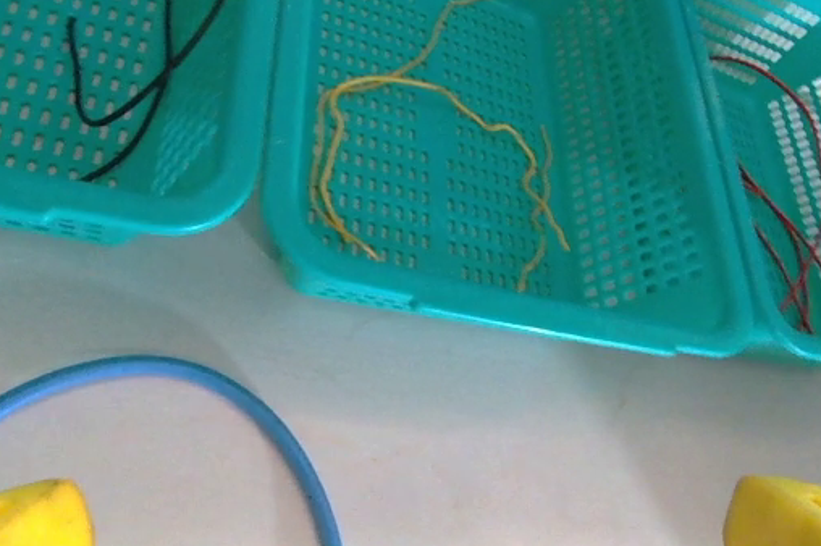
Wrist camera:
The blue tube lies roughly 0.228 m from the fingertips.
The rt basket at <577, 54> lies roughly 0.450 m from the fingertips.
